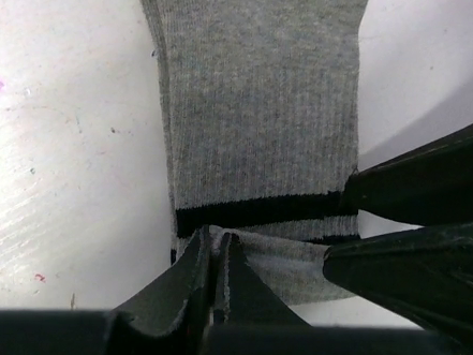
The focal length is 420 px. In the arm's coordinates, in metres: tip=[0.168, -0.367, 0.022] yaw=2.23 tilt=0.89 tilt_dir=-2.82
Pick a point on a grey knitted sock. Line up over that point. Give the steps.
Grey knitted sock: pixel (255, 12)
Going straight down, the gripper lands at: (207, 235)
Error right in the image ≈ 0.017 m
Error up in the image ≈ 0.086 m
Image right, in the arm's axes = (cos(yaw), sin(yaw)) = (cos(2.23), sin(2.23)) = (-0.612, 0.790)
Image up, in the arm's axes = (-sin(yaw), cos(yaw)) = (-0.790, -0.612)
Move = error right × image right + error up × image up = 0.017 × (-0.612, 0.790) + 0.086 × (-0.790, -0.612) = (-0.078, -0.039) m
Goal = tip + move = (0.168, -0.367) + (-0.078, -0.039) = (0.090, -0.406) m
Distance to move = √((-0.078)² + (-0.039)²) = 0.087 m
Already lined up (within 0.02 m)? 0.087 ≥ 0.02, so no
